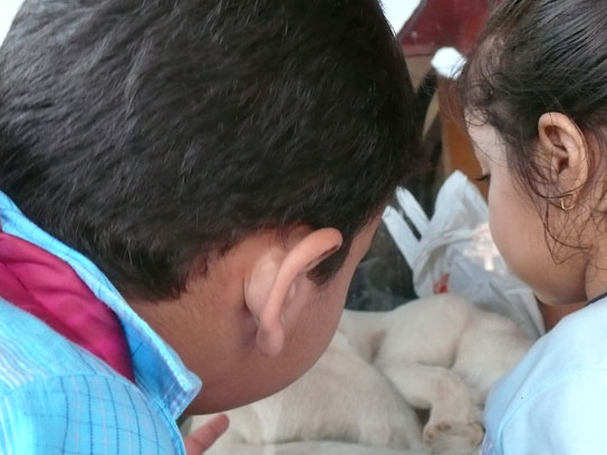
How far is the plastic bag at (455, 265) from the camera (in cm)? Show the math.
Endpoints: (450, 175), (534, 339)
Actual size ≈ 20.3 cm
Size in pixels = sqrt((534 - 450)^2 + (339 - 175)^2) = 184 px
Focal length ≈ 940 px
Distance = focal length * actual size / size in pixels = 940 * 20.3 / 184 = 103.7 cm
